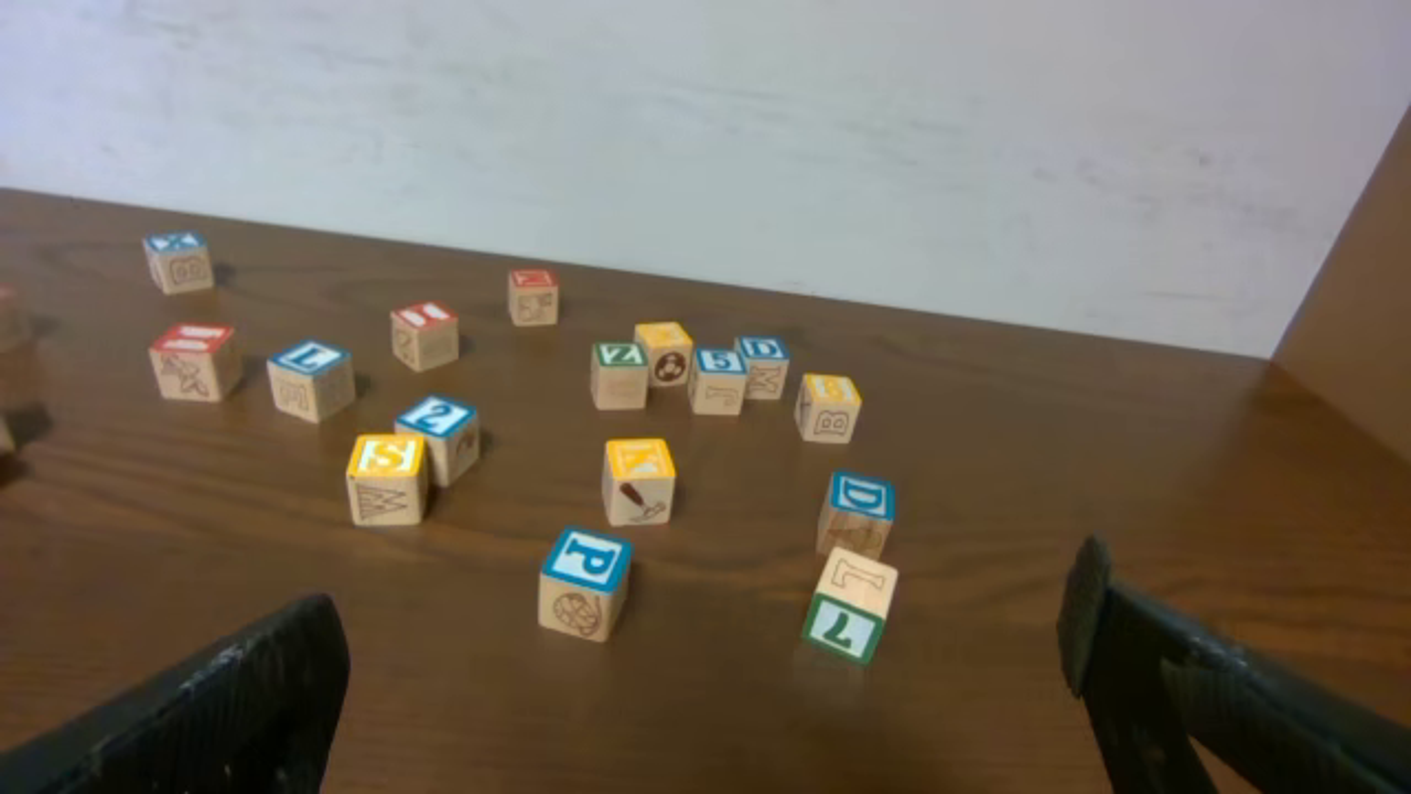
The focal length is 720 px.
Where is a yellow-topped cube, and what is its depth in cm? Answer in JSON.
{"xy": [389, 455], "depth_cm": 32.3}
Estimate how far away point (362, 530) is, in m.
0.324
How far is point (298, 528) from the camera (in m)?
0.319
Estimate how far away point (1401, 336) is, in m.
0.545
